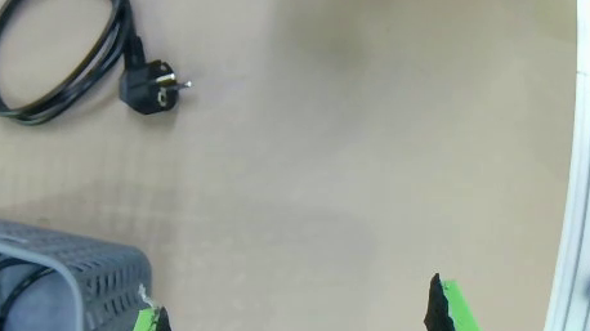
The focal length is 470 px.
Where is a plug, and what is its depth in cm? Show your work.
Pixel: (148, 86)
Endpoints: (132, 109), (167, 64)
Span in pixels = sqrt((167 - 132)^2 + (109 - 64)^2) = 57 px
Actual span ≈ 4.0 cm
Distance from the camera = focal length * actual span / span in pixels = 470 * 4.0 / 57 = 33.0 cm
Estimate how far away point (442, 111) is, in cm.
33.0
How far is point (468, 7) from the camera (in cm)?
32.9
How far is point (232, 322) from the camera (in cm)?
33.6
